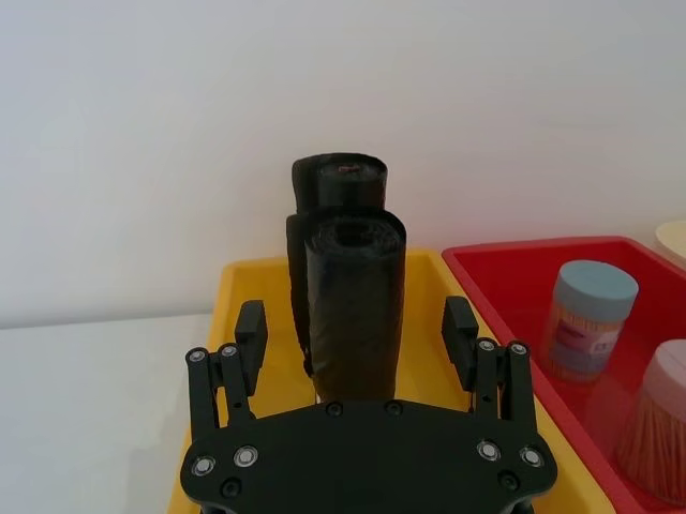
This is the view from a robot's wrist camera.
The point at column 471, row 258 is how far from the camera?
Maybe 38.1 cm.
Where along the depth axis is the point at column 287, row 398, counting from the camera?
Maybe 30.4 cm.
How far off is the point at column 428, row 345 from whoever took this picture?
Roughly 36.1 cm from the viewpoint.
Which one is farther, camera-wise: the point at column 215, row 174 or the point at column 624, row 197?
The point at column 624, row 197 is the farther one.
Depth estimate for the point at column 621, row 75, please.
That's 35.9 cm.
What is the depth value of the point at column 262, row 73?
I'd say 30.8 cm.
